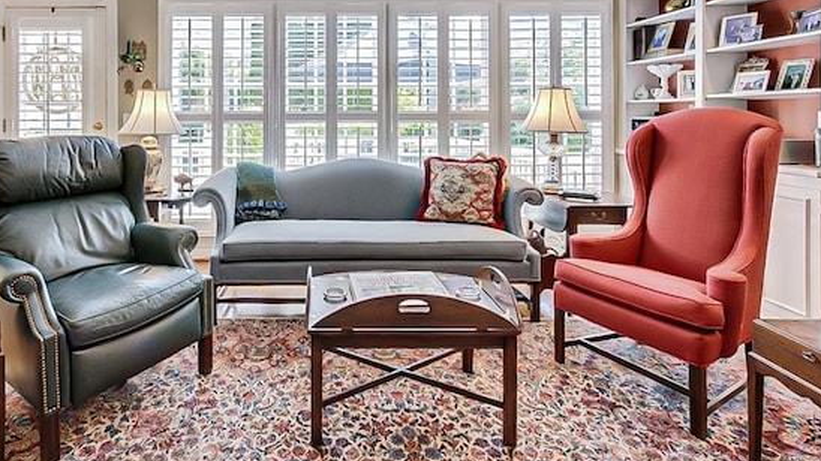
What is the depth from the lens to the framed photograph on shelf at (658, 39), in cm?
391.2
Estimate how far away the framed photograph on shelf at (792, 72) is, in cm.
297.5
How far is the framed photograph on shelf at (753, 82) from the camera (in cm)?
320.5
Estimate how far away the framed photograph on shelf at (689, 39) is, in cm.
360.9
